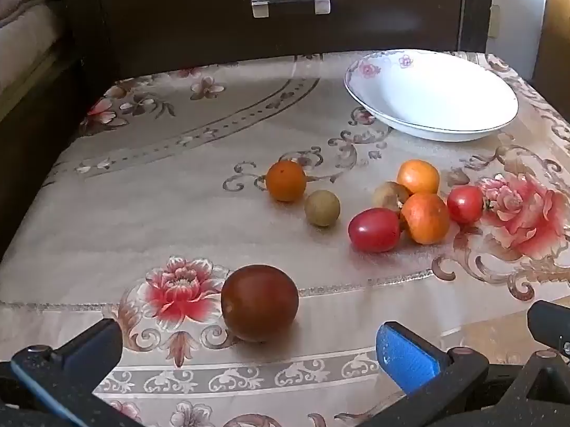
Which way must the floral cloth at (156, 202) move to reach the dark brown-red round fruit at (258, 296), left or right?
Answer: right
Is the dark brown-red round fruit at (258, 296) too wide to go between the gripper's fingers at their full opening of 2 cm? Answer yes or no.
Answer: yes
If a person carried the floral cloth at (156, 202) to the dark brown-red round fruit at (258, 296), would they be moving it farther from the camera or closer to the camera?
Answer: closer
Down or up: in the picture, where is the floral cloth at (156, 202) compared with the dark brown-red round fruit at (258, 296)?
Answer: up
